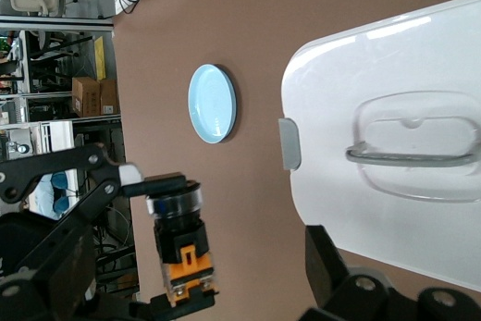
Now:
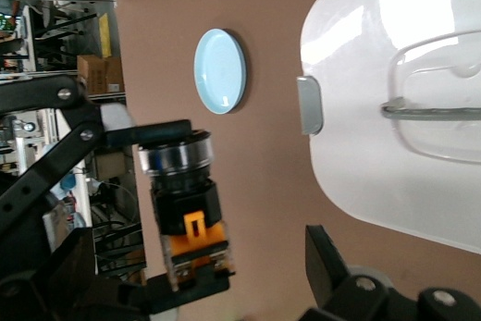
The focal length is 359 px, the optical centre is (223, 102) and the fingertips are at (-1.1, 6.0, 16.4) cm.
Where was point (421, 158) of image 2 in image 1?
[378, 193]
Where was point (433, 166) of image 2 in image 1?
[387, 199]
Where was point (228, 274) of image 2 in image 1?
[213, 293]
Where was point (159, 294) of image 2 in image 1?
[160, 309]
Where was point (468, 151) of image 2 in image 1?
[414, 189]
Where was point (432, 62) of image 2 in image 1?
[387, 113]
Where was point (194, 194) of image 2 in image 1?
[187, 232]
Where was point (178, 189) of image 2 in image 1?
[176, 228]
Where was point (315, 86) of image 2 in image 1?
[294, 128]
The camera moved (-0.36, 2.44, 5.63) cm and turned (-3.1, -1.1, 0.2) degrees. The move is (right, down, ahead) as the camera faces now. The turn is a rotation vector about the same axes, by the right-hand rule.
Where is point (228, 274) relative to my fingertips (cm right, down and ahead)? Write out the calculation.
Match in image 1: (213, 293)
Lens distortion: small
Corrected for the turn = (213, 293) rotated by (3.1, 1.1, -0.2) degrees = (221, 269)
Parallax in x = 221 - 228 = -7 px, too small to triangulate
Depth ≈ 16.1 cm
Right of the camera = (x - centre x) · depth / focal length = (228 - 223) · 16.1 / 359 = 0.2 cm
Down from the camera = (y - centre y) · depth / focal length = (274 - 102) · 16.1 / 359 = 7.7 cm
From the fingertips = (right, down, depth) - fingertips = (0.2, 7.7, 16.1) - (-1.1, 6.0, 16.4) = (1.3, 1.7, -0.3) cm
Would closing now pinch that exact spot? maybe
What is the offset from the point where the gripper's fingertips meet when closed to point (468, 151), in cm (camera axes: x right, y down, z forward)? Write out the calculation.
Match in image 1: (414, 189)
Lens distortion: small
Corrected for the turn = (414, 189) rotated by (3.1, 1.1, -0.2) degrees = (421, 169)
Parallax in x = 421 - 468 = -47 px
Pixels from centre = 421 - 223 = 198 px
Depth = (focal length · move right - pixels from centre · move ahead) / parallax = (359 · (-0.36) - 198 · 5.63) / (-47) = (-129.24 - 1114.74) / (-47) = -1243.98 / (-47) = 26.5 cm
Right of the camera ≈ 18.3 cm
Down from the camera ≈ 3.7 cm
From the fingertips = (right, down, depth) - fingertips = (18.3, 3.7, 26.5) - (-1.1, 6.0, 16.4) = (19.4, -2.3, 10.1) cm
Would closing now pinch that exact spot? no
